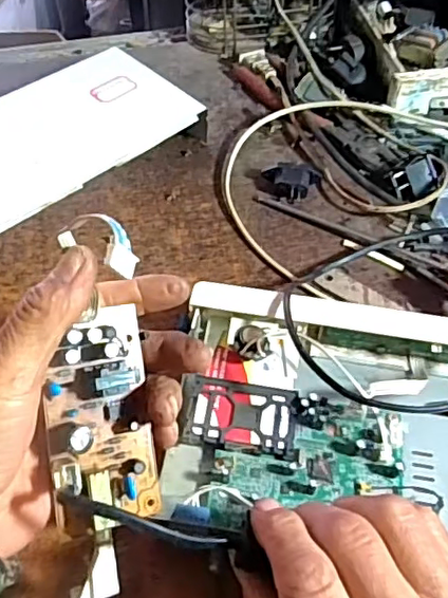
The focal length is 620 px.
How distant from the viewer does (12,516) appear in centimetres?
27.6

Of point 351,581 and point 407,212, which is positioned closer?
point 351,581

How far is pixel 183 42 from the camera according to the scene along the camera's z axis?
2.028 feet

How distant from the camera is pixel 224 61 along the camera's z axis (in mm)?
597

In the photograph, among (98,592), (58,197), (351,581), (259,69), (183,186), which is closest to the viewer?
(351,581)

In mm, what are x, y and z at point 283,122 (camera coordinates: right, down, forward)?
(53, -158, 535)

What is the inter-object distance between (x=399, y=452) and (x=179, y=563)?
135 millimetres

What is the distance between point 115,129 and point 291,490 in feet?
0.982

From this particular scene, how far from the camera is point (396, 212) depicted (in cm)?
47.6

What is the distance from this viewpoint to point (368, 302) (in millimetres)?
430

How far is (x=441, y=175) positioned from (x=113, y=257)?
350 millimetres

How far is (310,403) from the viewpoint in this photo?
0.366 metres

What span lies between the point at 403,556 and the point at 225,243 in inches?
10.17

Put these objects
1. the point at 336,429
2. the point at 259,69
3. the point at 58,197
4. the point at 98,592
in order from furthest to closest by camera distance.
1. the point at 259,69
2. the point at 58,197
3. the point at 336,429
4. the point at 98,592

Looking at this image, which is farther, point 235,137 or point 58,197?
point 235,137

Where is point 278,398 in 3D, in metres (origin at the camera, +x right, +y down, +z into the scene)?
(0.032, 0.058, 0.373)

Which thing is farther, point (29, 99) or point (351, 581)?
point (29, 99)

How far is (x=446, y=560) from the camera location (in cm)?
26.1

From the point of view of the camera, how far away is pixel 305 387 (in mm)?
379

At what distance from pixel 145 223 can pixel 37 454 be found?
8.60 inches

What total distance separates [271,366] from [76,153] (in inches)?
8.82

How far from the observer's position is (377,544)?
0.829 feet

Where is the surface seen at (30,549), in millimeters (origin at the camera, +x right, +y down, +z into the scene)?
(-101, 129, 336)
